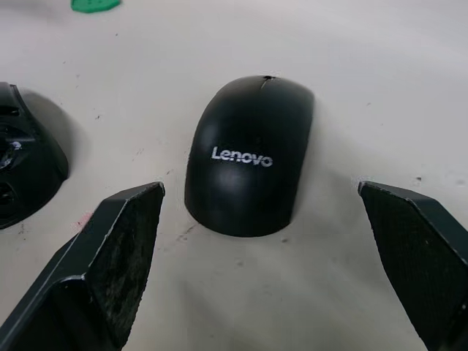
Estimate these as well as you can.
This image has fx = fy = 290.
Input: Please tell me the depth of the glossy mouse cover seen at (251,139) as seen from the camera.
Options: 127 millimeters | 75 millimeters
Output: 127 millimeters
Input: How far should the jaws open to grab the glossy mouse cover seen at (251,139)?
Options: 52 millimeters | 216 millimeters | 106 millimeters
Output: 52 millimeters
